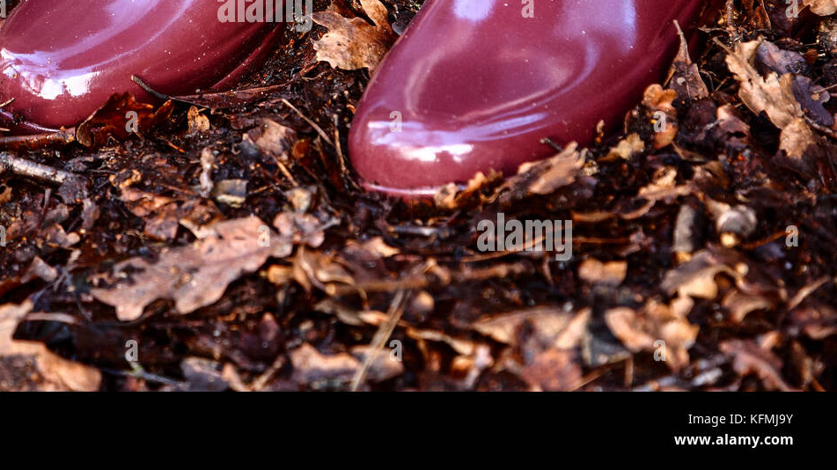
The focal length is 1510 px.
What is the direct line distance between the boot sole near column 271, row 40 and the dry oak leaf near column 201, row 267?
13.6 cm.
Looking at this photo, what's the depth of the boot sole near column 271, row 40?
69.4 cm.
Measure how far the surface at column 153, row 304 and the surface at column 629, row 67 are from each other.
21.6 cm.
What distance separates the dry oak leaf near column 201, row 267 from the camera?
59.5 cm.
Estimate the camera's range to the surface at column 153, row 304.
58.9 cm.
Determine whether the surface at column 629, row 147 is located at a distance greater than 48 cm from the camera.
Yes.
